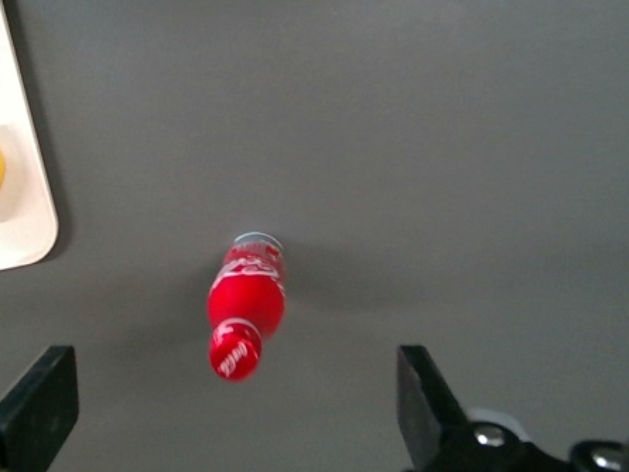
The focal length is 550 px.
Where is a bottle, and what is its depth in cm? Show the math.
Location: (248, 288)
Opposite edges: (208, 306), (283, 306)
Size in pixels = 283 - 208 = 75 px
Physical size ≈ 4.8 cm
Distance from the camera = focal length * physical size / size in pixels = 550 * 4.8 / 75 = 35.2 cm
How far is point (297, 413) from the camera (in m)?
0.488
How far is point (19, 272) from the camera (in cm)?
48.0
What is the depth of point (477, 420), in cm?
10.1
